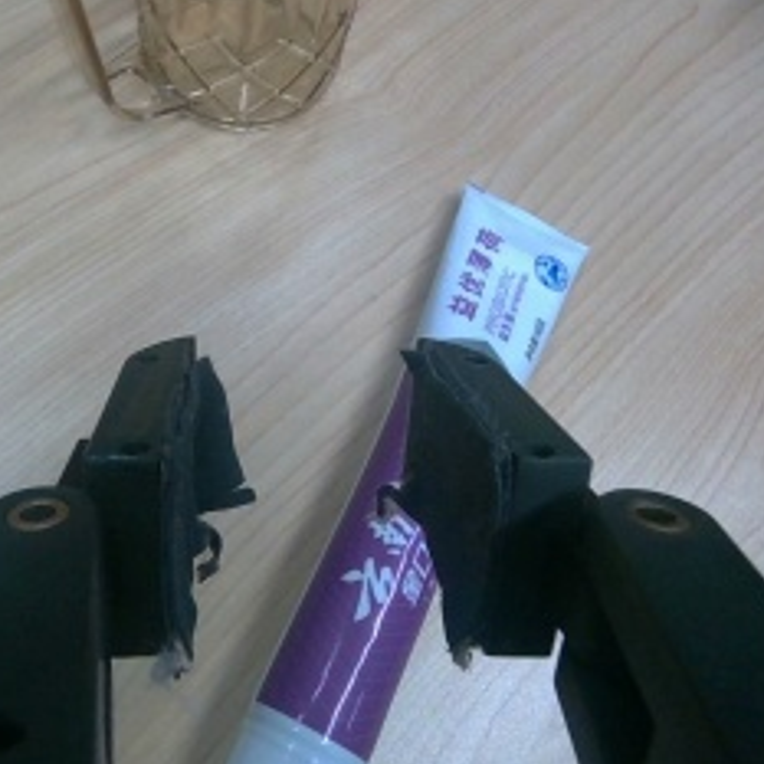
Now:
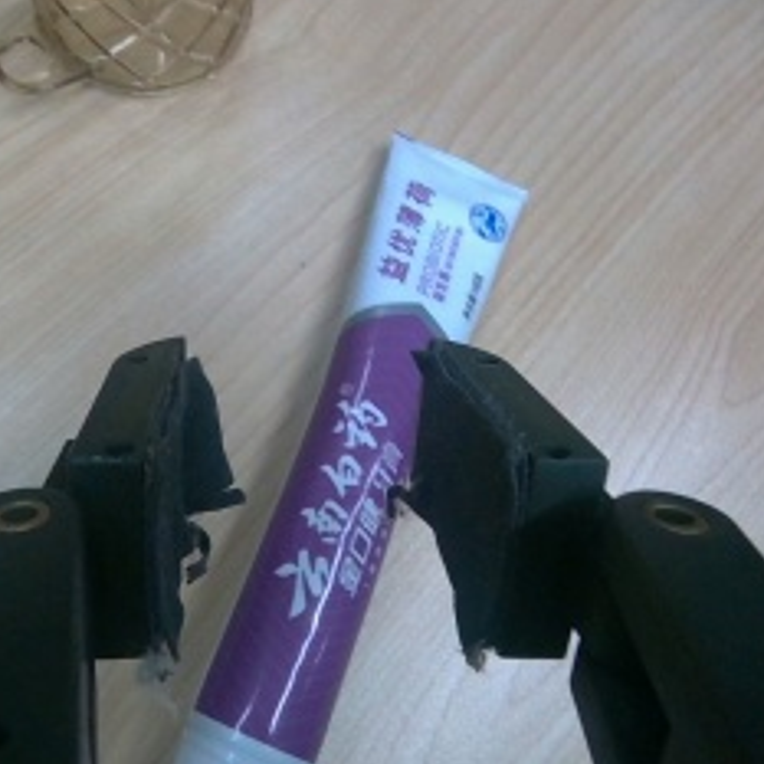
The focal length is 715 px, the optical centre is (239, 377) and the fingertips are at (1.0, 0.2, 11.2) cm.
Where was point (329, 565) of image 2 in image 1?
[393, 575]
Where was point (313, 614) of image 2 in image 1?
[375, 620]
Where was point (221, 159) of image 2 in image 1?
[302, 193]
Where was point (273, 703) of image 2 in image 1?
[335, 699]
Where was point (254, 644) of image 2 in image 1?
[318, 642]
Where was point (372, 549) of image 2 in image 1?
[431, 564]
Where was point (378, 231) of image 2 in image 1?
[449, 271]
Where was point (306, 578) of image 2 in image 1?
[371, 585]
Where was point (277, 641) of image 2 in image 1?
[340, 641]
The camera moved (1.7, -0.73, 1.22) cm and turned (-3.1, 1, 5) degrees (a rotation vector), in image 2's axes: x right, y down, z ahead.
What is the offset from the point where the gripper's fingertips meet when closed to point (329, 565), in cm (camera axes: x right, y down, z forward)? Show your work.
Same point in image 1: (393, 575)
Lens distortion: small
With the camera's turn undone = (393, 575) rotated by (3.1, -1, -5) degrees = (393, 520)
Parallax in x = 393 - 329 = 64 px
Pixels from centre = 393 - 239 = 154 px
Depth = (focal length * move right - pixels from centre * move ahead) / parallax = (715 * 1.7 - 154 * 1.22) / 64 = (1215.5 - 187.88) / 64 = 1027.62 / 64 = 16.1 cm
Right of the camera = (x - centre x) * depth / focal length = (329 - 239) * 16.1 / 715 = 2.0 cm
Down from the camera = (y - centre y) * depth / focal length = (565 - 377) * 16.1 / 715 = 4.2 cm
From the fingertips = (right, down, depth) - fingertips = (2.0, 4.2, 16.1) - (1.0, 0.2, 11.2) = (1.0, 4.0, 4.9) cm
Between the fingers? no
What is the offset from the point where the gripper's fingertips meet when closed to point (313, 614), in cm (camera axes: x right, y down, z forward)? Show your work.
Same point in image 1: (375, 620)
Lens distortion: small
With the camera's turn undone = (375, 620) rotated by (3.1, -1, -5) degrees = (379, 565)
Parallax in x = 379 - 313 = 66 px
Pixels from centre = 379 - 239 = 140 px
Depth = (focal length * move right - pixels from centre * move ahead) / parallax = (715 * 1.7 - 140 * 1.22) / 66 = (1215.5 - 170.8) / 66 = 1044.7 / 66 = 15.8 cm
Right of the camera = (x - centre x) * depth / focal length = (313 - 239) * 15.8 / 715 = 1.6 cm
Down from the camera = (y - centre y) * depth / focal length = (614 - 377) * 15.8 / 715 = 5.2 cm
From the fingertips = (right, down, depth) - fingertips = (1.6, 5.2, 15.8) - (1.0, 0.2, 11.2) = (0.6, 5.0, 4.6) cm
Between the fingers? no
